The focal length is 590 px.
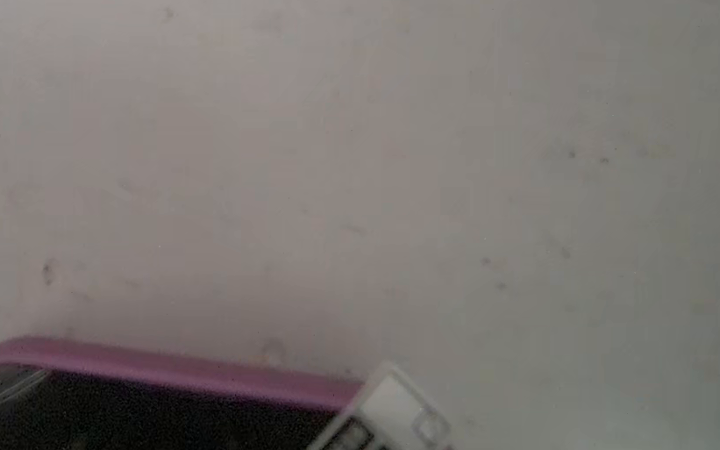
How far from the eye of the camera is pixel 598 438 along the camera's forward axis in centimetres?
11.7

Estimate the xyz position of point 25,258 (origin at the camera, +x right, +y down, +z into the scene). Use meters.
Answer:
(-0.053, 0.006, 0.085)

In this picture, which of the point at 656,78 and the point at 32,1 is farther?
the point at 656,78

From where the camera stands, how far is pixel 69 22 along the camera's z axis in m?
0.082

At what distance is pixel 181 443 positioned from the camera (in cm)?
8.1

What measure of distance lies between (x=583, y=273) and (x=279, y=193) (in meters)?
0.051

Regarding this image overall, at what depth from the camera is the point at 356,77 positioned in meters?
0.097

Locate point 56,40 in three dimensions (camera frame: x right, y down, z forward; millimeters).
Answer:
(-47, -27, 82)

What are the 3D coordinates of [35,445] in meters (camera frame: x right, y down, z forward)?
(-0.044, 0.029, 0.076)

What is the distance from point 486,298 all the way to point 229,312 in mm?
42

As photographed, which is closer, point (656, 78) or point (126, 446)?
point (126, 446)

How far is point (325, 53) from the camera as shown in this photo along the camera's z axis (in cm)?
9.5

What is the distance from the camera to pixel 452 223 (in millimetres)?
105

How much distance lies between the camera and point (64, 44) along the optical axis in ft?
0.270

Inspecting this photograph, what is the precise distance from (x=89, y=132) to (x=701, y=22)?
0.100 metres

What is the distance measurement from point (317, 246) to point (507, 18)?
46mm

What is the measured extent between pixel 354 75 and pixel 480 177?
0.025m

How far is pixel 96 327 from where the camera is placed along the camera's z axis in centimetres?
9.0

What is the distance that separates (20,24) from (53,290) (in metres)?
0.041

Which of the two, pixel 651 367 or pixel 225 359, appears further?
pixel 651 367

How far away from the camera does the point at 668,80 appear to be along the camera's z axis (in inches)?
4.41
